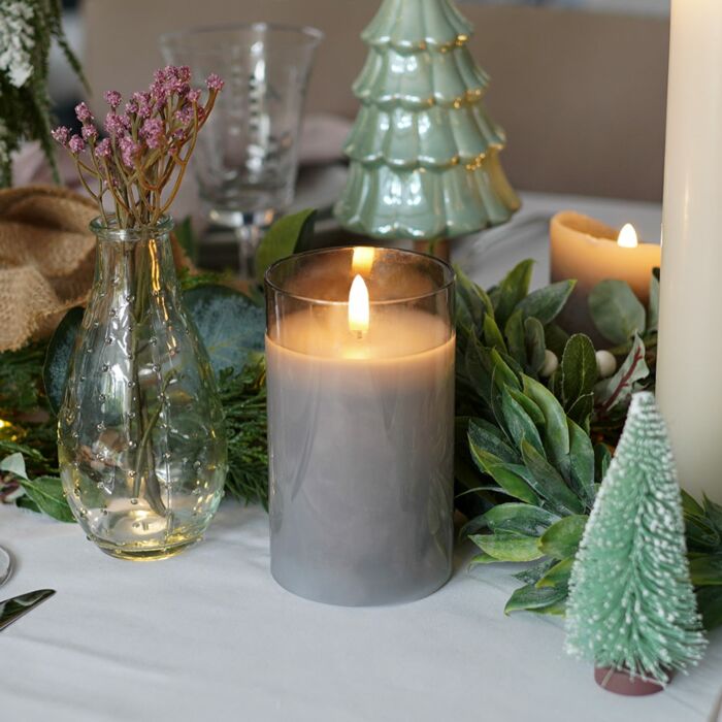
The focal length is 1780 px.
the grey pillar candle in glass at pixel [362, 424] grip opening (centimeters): 7.0
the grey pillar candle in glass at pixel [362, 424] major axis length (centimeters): 13.6
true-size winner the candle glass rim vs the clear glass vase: clear glass vase
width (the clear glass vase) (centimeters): 6.3
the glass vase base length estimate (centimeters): 4.1
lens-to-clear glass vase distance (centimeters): 70.7
